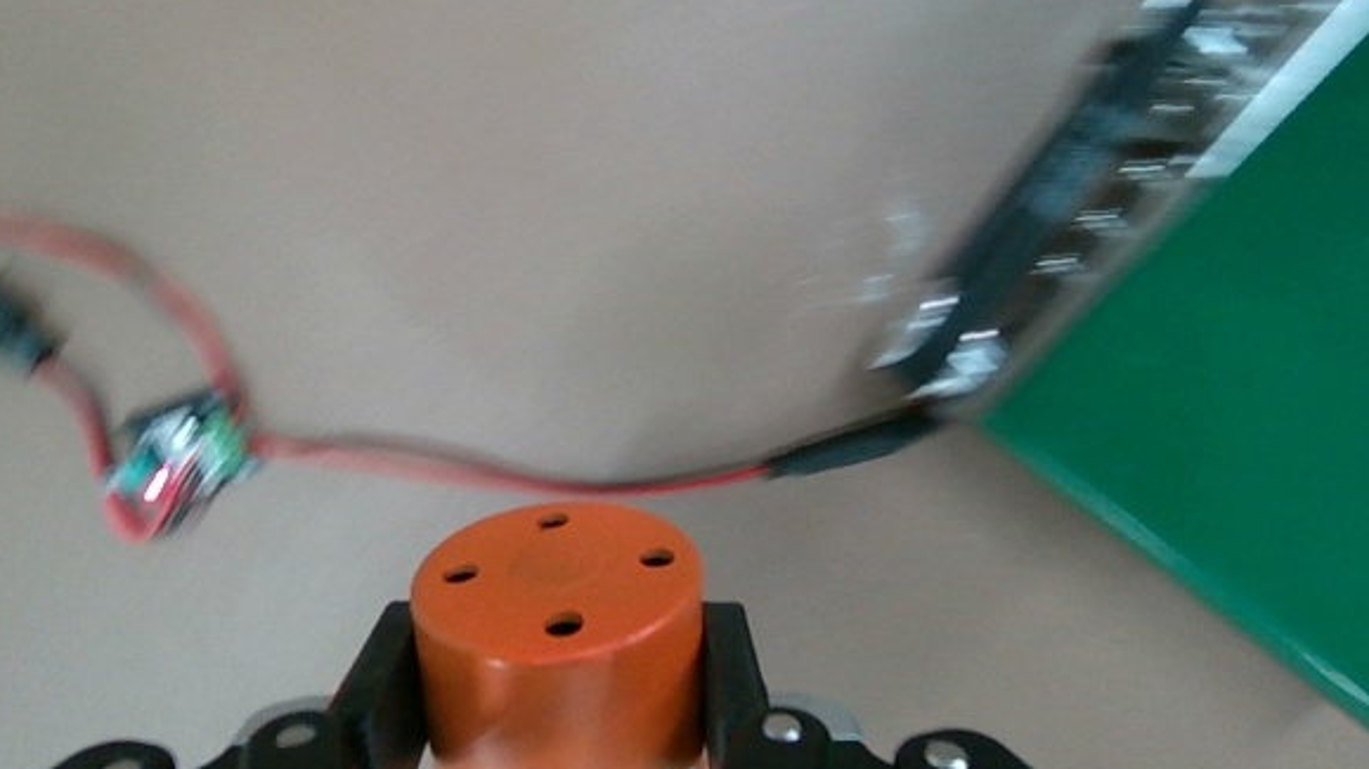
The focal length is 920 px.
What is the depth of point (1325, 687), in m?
0.232
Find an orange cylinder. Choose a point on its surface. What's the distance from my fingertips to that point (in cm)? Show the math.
Where the fingertips would meet: pixel (567, 650), depth ≈ 16.4 cm
Orange cylinder: pixel (556, 614), depth ≈ 12.9 cm
Ahead = object depth - fingertip depth = 12.9 - 16.4 = -3.5 cm
Right of the fingertips ≈ 0.1 cm
Down from the fingertips ≈ -1.9 cm
Straight-line distance = √(ahead² + right² + down²) = √((-3.5)² + 0.1² + (-1.9)²) = 4.0 cm
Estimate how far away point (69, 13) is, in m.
0.318
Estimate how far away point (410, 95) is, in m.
0.304
